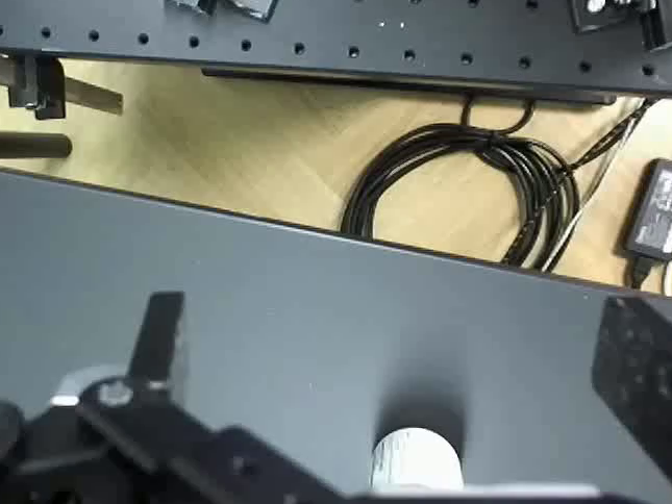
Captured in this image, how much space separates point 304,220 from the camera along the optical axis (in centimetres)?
127.4

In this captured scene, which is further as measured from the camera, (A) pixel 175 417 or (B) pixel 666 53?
(B) pixel 666 53

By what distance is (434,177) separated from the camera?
1.228 metres

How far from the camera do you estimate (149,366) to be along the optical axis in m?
0.123

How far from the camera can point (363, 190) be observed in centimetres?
122.6

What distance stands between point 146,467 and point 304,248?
0.347m

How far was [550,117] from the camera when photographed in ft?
3.922

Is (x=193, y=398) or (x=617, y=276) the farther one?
(x=617, y=276)

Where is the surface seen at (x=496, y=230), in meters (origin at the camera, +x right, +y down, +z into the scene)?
(0.247, -0.034, 1.229)

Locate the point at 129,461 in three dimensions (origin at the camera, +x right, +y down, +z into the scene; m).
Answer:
(-0.028, 0.029, 0.102)

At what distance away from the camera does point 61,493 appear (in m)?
0.110

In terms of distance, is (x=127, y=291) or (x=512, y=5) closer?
(x=512, y=5)

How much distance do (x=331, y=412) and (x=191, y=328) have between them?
0.097 m

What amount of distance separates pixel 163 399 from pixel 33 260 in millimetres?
380

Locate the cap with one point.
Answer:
[419, 458]

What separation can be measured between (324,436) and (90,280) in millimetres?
170

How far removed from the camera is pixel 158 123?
1.278m

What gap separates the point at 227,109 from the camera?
1.263 metres
